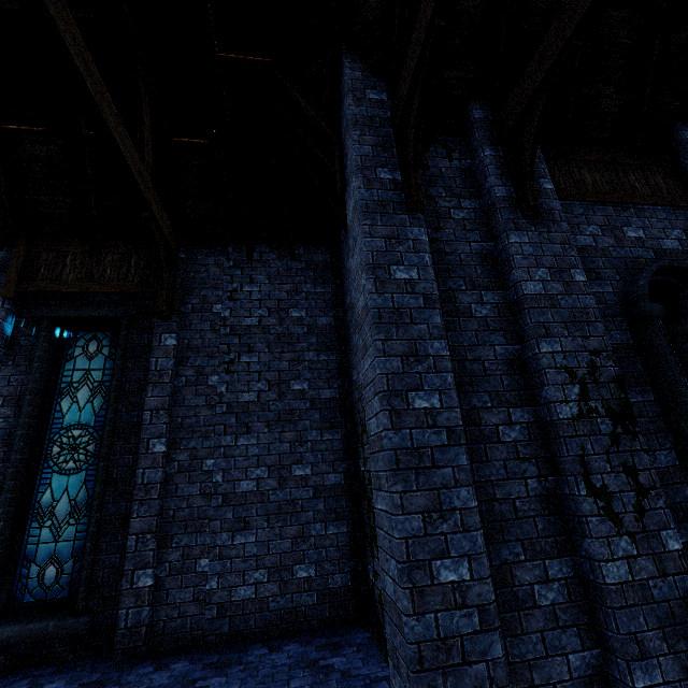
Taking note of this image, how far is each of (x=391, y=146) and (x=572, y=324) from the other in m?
3.26

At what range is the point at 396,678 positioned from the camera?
309 cm

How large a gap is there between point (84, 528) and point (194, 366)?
315 cm

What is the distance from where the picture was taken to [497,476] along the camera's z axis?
3.62 m

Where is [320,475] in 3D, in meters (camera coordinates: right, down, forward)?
(-0.41, 2.36, 6.17)

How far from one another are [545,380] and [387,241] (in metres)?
2.38

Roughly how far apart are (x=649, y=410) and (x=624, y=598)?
2.18 meters

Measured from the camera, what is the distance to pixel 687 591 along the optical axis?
3.21m

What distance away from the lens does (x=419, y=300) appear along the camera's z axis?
3.89m

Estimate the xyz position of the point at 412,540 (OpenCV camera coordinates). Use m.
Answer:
(0.60, 1.72, 3.02)

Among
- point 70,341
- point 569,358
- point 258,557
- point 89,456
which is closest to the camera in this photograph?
point 569,358

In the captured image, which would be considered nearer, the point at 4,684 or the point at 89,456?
the point at 4,684

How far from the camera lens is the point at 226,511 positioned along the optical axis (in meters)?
5.76

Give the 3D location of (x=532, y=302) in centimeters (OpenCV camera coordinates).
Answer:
(226, -50, 412)

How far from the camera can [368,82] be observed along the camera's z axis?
5078 mm

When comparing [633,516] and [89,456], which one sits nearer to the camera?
[633,516]

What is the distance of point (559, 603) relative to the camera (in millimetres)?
3283

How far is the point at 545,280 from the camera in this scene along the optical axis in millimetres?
4270

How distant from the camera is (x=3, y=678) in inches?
183

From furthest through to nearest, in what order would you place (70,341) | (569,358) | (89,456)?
1. (70,341)
2. (89,456)
3. (569,358)

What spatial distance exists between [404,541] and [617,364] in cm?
352

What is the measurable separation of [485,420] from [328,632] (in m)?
4.25
